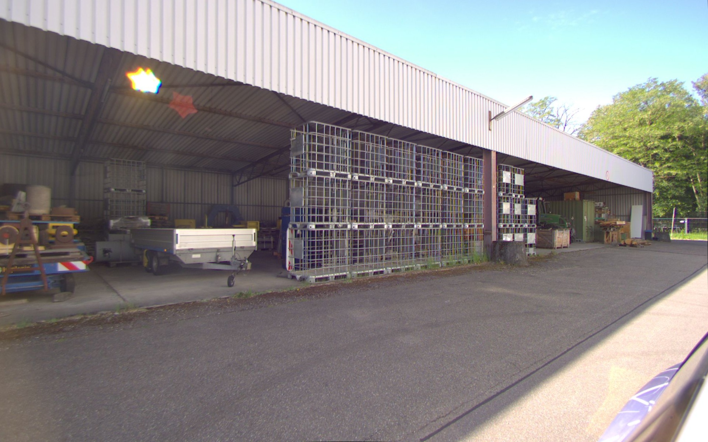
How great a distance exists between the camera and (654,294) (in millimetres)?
7258

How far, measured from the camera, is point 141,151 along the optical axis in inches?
665

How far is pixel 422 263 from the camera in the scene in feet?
33.8

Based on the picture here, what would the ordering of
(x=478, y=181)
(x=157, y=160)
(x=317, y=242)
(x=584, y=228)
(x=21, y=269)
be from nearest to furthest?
(x=21, y=269) → (x=317, y=242) → (x=478, y=181) → (x=157, y=160) → (x=584, y=228)

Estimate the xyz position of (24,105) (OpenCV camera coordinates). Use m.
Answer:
(-10.07, -3.32, 11.36)

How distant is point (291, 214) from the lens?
335 inches

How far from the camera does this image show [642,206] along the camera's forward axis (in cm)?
3094

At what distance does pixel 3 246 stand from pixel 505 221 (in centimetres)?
1439

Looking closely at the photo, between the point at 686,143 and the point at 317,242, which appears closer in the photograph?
the point at 317,242

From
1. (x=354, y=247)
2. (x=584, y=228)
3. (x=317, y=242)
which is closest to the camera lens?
(x=317, y=242)

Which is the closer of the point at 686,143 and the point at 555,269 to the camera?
the point at 555,269

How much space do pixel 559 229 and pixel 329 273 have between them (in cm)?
1546

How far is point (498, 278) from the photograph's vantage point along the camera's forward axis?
9121mm

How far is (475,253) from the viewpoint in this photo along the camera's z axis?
1216cm

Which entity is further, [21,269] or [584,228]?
[584,228]

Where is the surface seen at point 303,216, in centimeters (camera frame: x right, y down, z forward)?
(-118, -1, 945)

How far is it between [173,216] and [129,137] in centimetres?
553

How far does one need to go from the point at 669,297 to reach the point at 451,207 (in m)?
5.59

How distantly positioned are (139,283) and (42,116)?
8763mm

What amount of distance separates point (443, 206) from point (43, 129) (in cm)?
1480

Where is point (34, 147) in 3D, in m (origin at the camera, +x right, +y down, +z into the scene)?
(-13.18, -2.82, 15.35)

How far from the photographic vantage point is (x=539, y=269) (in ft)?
35.2

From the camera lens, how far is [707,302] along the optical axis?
675cm
